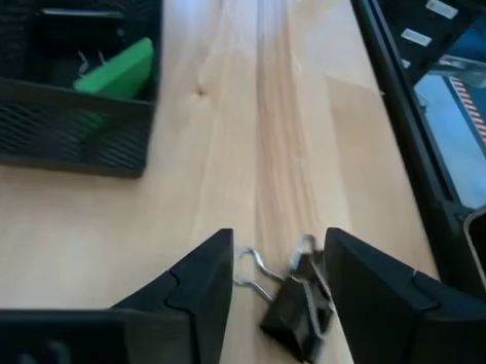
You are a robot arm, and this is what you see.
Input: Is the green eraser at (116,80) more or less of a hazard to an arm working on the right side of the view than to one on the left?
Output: less
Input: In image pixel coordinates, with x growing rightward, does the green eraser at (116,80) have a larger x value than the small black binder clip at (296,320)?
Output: no
